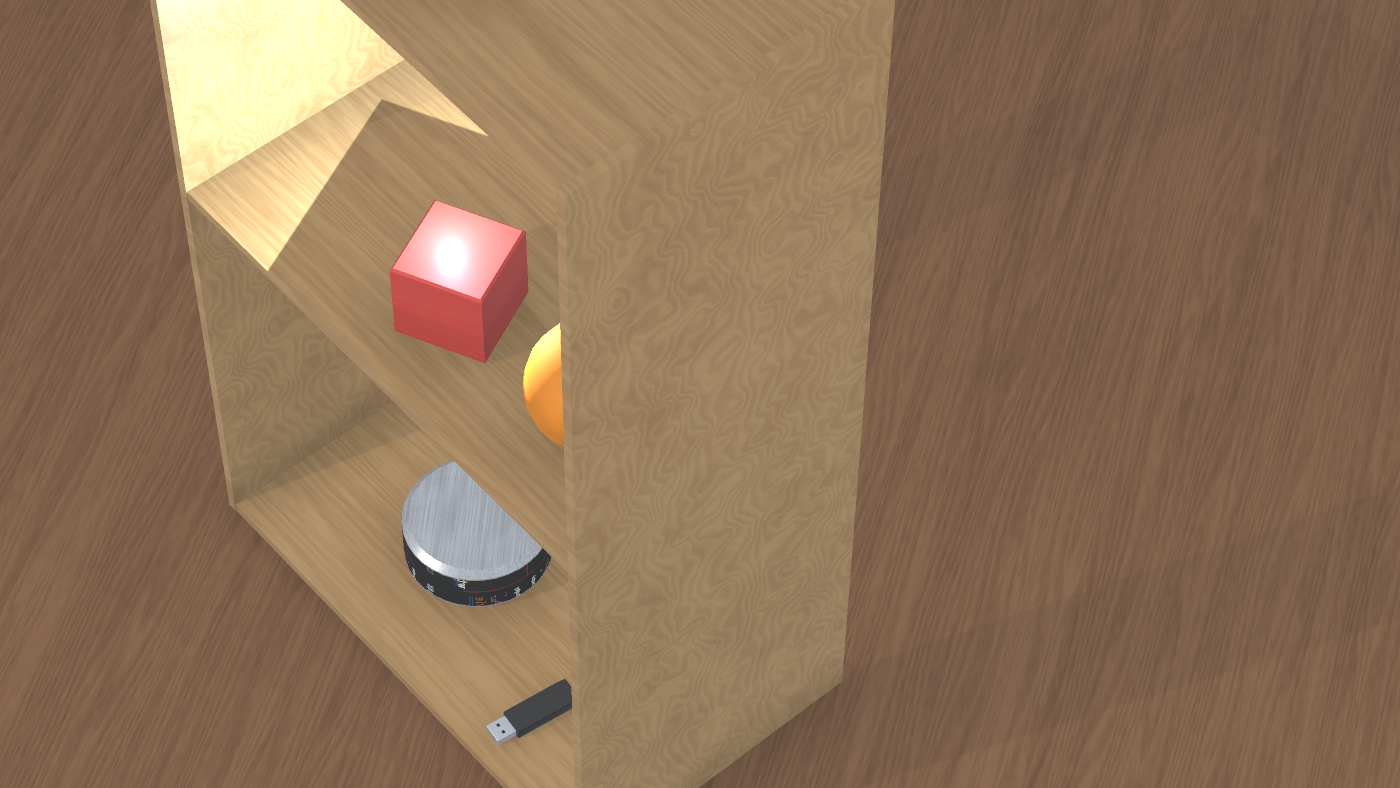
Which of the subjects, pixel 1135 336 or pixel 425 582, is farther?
pixel 1135 336

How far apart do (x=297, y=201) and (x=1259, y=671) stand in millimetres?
603

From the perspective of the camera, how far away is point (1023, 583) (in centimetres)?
207.8

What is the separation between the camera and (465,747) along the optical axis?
2007mm

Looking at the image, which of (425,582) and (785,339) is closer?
(785,339)

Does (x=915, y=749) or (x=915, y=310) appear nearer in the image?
(x=915, y=749)

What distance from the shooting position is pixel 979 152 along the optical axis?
2.273 m

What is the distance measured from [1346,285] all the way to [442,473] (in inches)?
22.34

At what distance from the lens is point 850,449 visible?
73.01 inches

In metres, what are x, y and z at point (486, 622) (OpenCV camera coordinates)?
(-0.120, 0.128, 2.050)

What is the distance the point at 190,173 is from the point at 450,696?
342 mm

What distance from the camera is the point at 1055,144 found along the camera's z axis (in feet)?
7.473

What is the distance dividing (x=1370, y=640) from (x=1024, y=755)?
214 mm

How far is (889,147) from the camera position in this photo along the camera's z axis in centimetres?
227.5

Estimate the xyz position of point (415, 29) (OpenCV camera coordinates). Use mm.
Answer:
(-122, -157, 1571)

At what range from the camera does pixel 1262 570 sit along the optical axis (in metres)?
2.085

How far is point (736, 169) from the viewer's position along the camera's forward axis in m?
1.596
